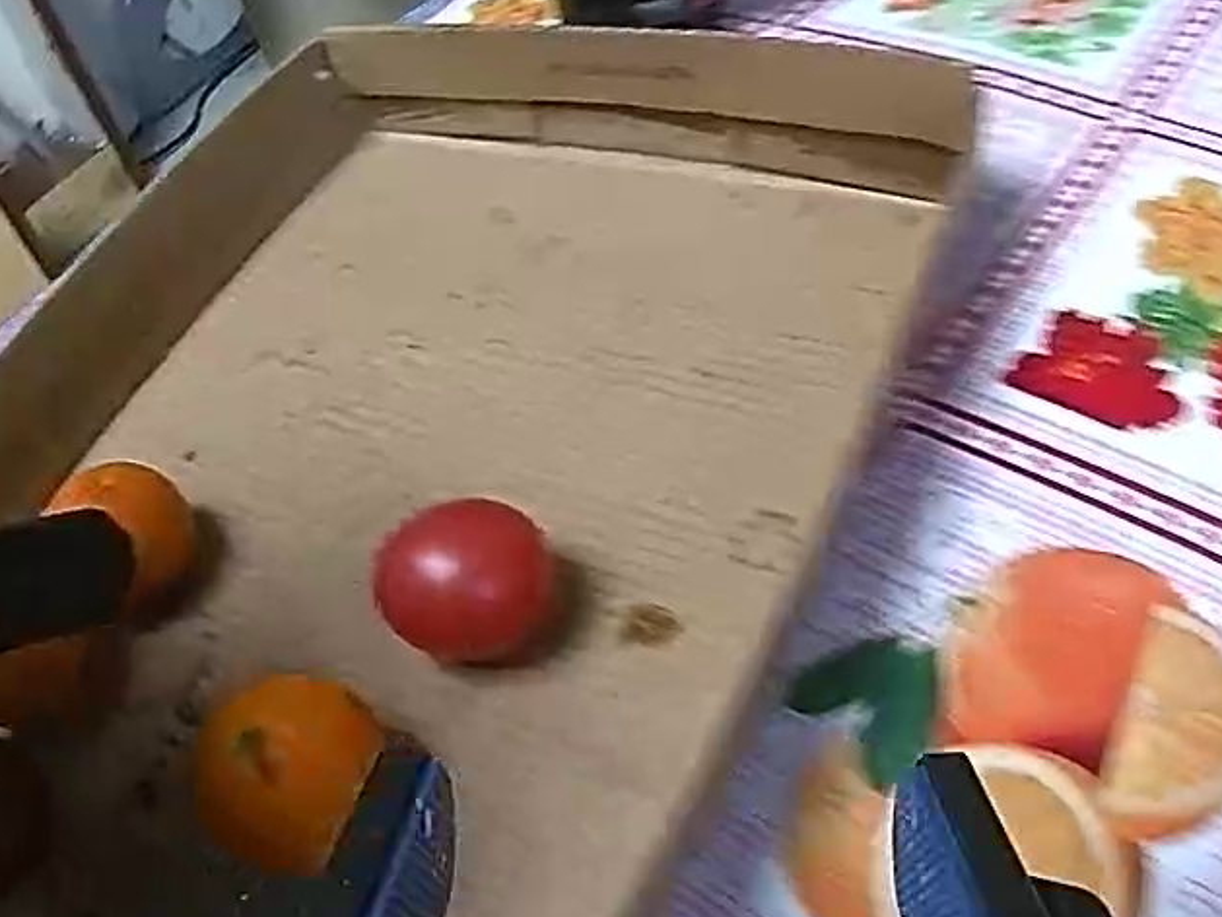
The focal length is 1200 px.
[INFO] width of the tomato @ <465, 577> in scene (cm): 3.3
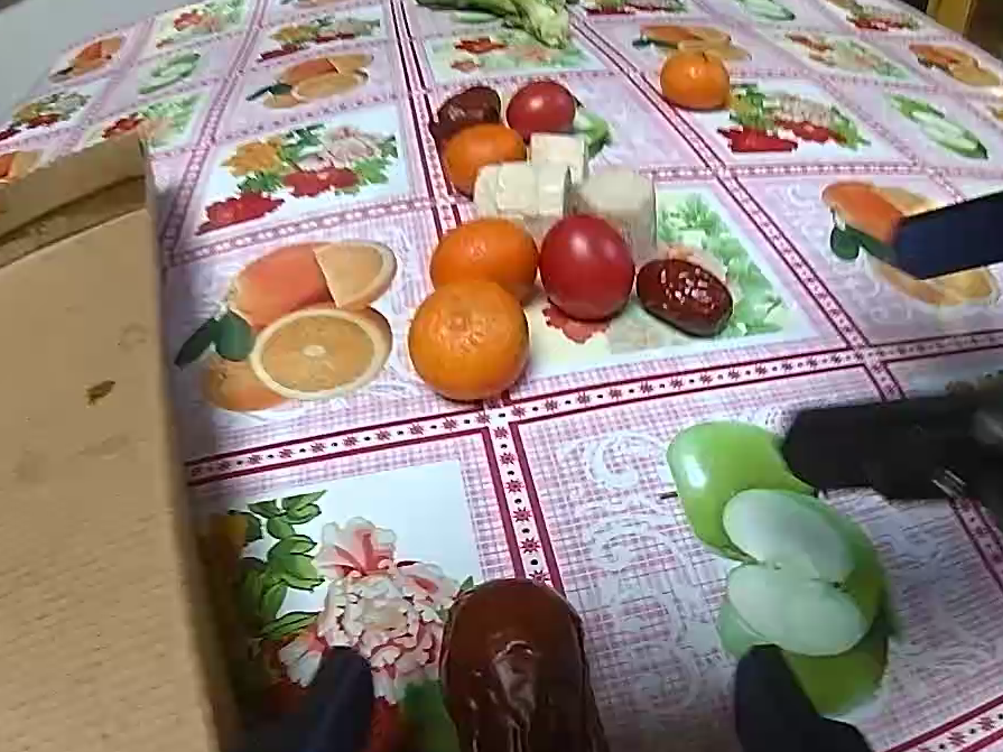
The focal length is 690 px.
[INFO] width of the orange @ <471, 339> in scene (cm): 3.3
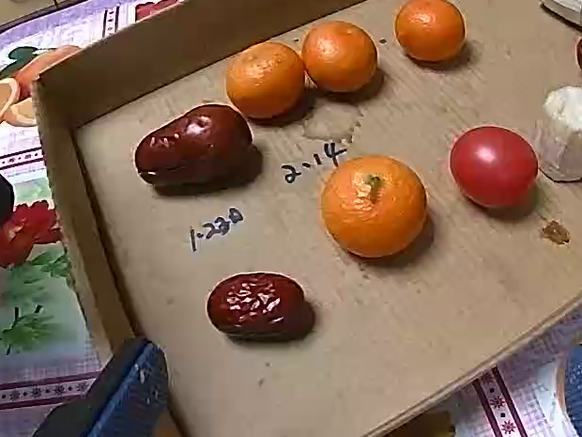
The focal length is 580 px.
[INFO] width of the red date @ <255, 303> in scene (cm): 2.2
